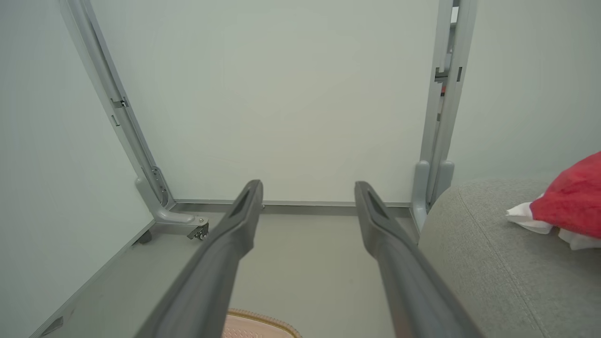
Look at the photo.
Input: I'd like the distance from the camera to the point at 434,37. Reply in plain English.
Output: The point at 434,37 is at a depth of 52.5 cm.
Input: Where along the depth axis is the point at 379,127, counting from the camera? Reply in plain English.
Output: Looking through the camera, the point at 379,127 is about 64.2 cm away.
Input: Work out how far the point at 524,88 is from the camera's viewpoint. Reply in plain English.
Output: The range from the camera to the point at 524,88 is 53.0 cm.
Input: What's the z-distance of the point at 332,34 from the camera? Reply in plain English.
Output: In this image, the depth of the point at 332,34 is roughly 55.4 cm.
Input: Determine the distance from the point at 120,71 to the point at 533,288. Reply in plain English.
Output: Between the point at 120,71 and the point at 533,288, the distance is 100.6 cm.
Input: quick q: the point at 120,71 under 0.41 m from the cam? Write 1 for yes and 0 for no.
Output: 0
